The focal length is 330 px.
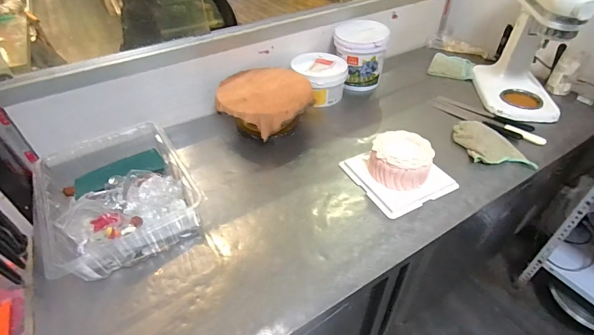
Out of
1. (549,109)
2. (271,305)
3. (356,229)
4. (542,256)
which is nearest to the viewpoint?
(271,305)

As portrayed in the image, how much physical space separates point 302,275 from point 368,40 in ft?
2.795

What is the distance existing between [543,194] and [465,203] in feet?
2.205

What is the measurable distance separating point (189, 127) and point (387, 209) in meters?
0.695

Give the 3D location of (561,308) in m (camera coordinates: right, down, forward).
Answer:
(1.025, 0.548, 1.266)

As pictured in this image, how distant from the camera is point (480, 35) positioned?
1390 millimetres

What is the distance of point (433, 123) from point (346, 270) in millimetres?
632

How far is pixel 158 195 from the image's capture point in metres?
0.734

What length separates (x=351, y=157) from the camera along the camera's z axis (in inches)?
36.88

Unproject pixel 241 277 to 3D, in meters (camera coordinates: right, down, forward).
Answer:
(-0.118, 0.234, 0.698)

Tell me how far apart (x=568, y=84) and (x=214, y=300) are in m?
1.313

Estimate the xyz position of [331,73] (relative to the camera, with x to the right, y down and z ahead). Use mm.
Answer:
(115, -318, 1103)

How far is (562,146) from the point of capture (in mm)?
970

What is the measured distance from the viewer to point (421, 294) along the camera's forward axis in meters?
1.301

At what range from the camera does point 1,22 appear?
6.151 ft

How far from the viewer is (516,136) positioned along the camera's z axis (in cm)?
99.2

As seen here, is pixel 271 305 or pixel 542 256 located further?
pixel 542 256

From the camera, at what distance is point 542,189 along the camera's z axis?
1.237 m

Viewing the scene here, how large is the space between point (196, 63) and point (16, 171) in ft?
1.884

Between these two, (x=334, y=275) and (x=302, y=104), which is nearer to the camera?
(x=334, y=275)

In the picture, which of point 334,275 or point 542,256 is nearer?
point 334,275

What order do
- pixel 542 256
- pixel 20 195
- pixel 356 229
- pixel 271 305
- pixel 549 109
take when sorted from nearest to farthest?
1. pixel 271 305
2. pixel 356 229
3. pixel 20 195
4. pixel 549 109
5. pixel 542 256

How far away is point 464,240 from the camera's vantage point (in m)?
1.305
